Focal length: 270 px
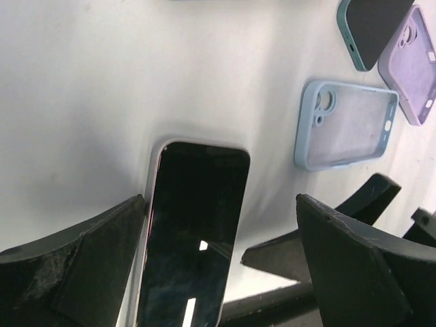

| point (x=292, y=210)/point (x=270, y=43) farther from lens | Point (x=292, y=210) |
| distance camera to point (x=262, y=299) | 10.7 inches |
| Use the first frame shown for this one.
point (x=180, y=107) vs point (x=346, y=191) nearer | Point (x=180, y=107) |
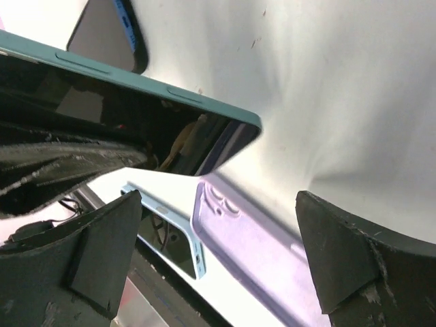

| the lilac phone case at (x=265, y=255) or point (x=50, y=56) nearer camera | Point (x=50, y=56) |
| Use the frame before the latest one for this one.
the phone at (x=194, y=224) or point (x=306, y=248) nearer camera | Point (x=306, y=248) |
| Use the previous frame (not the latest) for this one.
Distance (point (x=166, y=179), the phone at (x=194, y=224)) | 1.5 inches |
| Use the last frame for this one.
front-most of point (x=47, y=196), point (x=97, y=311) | Point (x=97, y=311) |
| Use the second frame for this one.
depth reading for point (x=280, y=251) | 7.6 inches |
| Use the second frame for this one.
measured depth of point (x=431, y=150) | 4.3 inches |
